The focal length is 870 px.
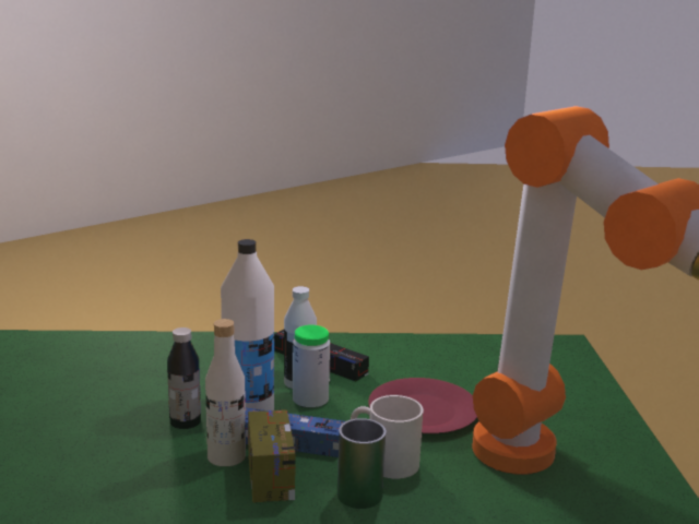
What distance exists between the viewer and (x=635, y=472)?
1.37 m

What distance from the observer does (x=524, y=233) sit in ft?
4.12

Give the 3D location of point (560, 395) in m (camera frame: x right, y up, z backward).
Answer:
(0.334, -0.211, -1.373)

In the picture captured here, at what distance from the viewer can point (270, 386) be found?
1478mm

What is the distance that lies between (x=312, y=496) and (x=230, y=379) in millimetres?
212

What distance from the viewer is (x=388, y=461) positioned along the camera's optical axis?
4.359ft

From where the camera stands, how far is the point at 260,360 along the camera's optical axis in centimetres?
144.2

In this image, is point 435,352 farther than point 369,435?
Yes

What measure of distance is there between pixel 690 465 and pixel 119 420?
1781 mm

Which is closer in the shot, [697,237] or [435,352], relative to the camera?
[697,237]

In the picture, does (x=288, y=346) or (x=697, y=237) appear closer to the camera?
(x=697, y=237)

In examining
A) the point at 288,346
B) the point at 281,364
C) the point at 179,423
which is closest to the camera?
the point at 179,423

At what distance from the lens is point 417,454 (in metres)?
1.35

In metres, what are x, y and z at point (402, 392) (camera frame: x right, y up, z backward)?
(0.096, -0.237, -1.580)

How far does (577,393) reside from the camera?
5.287 ft

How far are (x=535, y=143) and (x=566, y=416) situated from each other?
0.57 metres

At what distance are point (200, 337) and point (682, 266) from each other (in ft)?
3.33

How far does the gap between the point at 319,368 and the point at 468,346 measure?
1.348 feet

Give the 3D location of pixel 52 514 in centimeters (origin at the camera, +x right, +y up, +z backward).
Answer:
(-41.9, -35.7, -122.9)

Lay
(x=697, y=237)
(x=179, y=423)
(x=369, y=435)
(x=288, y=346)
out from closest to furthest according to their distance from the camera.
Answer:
(x=697, y=237), (x=369, y=435), (x=179, y=423), (x=288, y=346)

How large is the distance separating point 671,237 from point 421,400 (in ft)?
2.06

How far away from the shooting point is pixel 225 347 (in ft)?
4.27

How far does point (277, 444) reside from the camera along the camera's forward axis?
4.168ft
